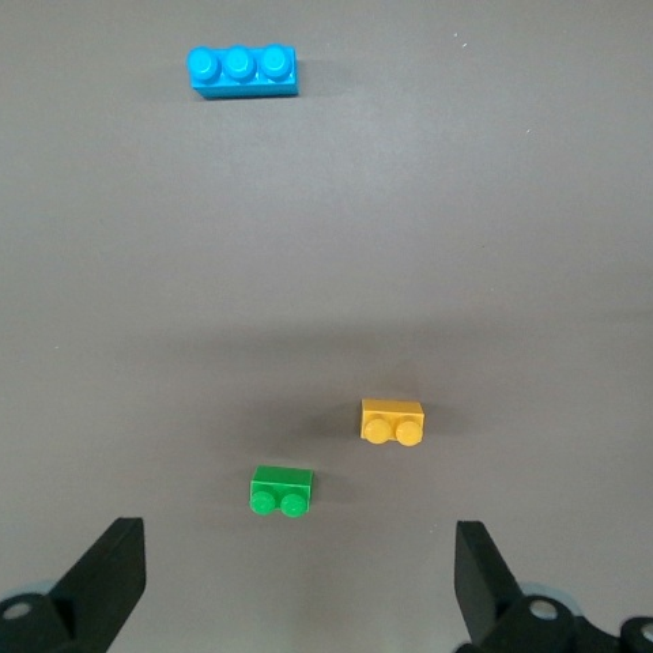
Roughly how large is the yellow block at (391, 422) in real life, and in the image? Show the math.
Actual span ~ 6.2 cm
Edge pixels: (362, 421), (423, 424)
Span in the image = sqrt((423 - 362)**2 + (424 - 421)**2) = 61 px
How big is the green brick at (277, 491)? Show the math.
Actual span ~ 6.4 cm
Edge pixels: (250, 489), (311, 494)
Span in the image = sqrt((311 - 250)**2 + (494 - 489)**2) = 61 px
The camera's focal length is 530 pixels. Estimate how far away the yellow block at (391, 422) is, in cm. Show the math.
Depth = focal length * actual span / span in the image = 530 * 6.2 / 61 = 53.9 cm
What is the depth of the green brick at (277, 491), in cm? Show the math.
Depth = focal length * actual span / span in the image = 530 * 6.4 / 61 = 55.6 cm
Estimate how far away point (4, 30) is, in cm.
49.1
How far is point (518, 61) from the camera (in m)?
0.50
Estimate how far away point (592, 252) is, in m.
0.54
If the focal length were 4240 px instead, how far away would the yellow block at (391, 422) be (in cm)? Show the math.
Depth = focal length * actual span / span in the image = 4240 * 6.2 / 61 = 431.0 cm
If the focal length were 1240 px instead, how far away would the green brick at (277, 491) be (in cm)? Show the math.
Depth = focal length * actual span / span in the image = 1240 * 6.4 / 61 = 130.1 cm
